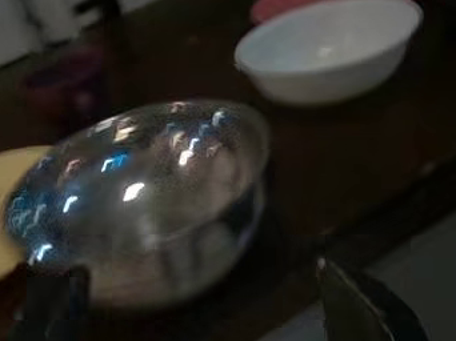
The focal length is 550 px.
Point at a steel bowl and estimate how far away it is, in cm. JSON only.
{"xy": [148, 193], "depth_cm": 39.1}
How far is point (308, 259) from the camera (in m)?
0.353
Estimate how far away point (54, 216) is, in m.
0.392
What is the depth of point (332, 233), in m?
0.362
